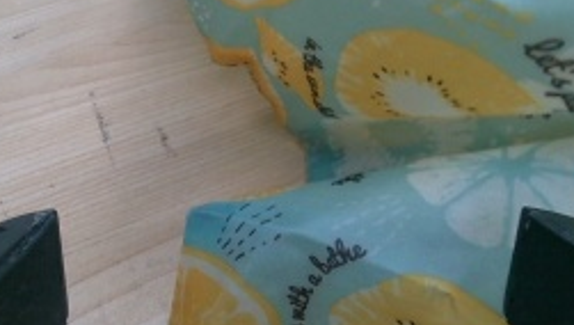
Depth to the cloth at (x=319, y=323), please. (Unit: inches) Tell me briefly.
4.9 inches, roughly.

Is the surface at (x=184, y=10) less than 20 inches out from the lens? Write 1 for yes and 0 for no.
1

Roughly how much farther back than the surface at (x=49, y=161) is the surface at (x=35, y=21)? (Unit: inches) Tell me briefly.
by 1.9 inches

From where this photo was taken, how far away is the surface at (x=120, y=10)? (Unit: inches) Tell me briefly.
It's about 9.2 inches away.

